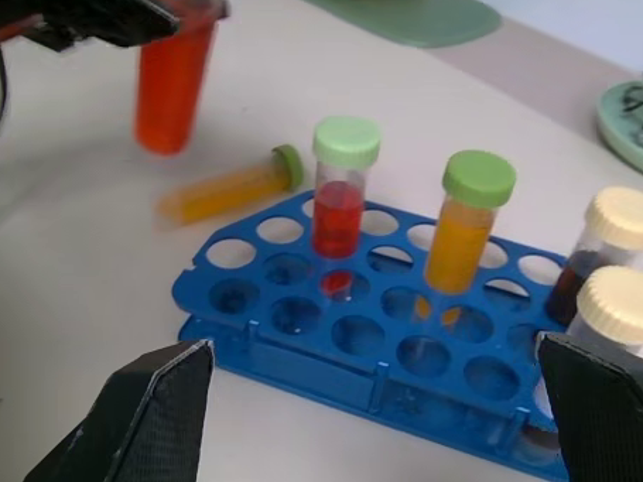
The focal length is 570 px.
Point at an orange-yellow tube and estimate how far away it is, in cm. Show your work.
Location: (228, 188)
Edge pixels: (167, 220), (302, 161)
Size in pixels = √((302 − 167)² + (220 − 161)²) = 147 px
True size ≈ 10.6 cm
Distance = focal length × true size ÷ size in pixels = 570 × 10.6 ÷ 147 = 41.1 cm
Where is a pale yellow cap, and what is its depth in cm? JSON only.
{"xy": [614, 332], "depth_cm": 21.1}
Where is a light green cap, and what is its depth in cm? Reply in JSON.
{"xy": [346, 142], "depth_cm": 27.2}
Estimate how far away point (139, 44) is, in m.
0.262
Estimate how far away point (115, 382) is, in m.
0.075
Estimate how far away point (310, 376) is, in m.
0.292
